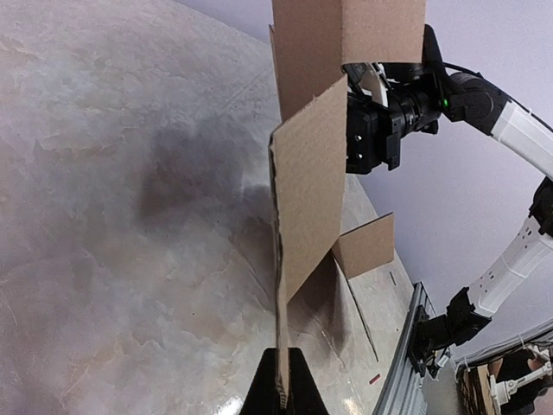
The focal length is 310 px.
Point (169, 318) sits 19.5 cm from the camera.
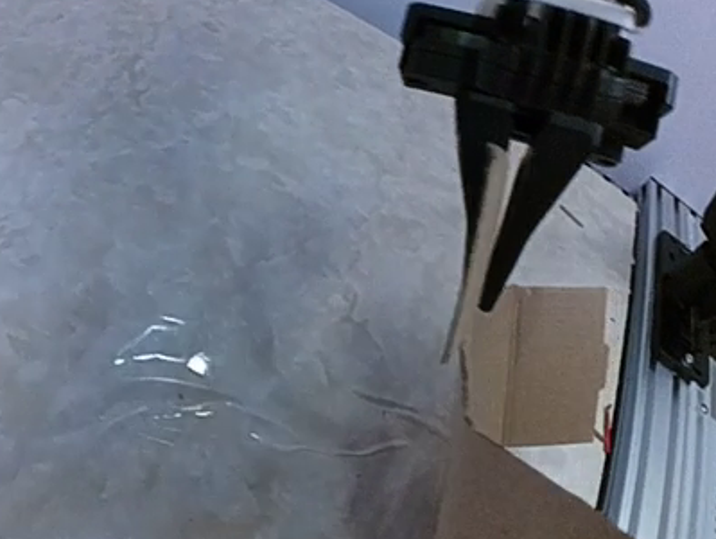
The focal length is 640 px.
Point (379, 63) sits 63.4 cm from the camera.
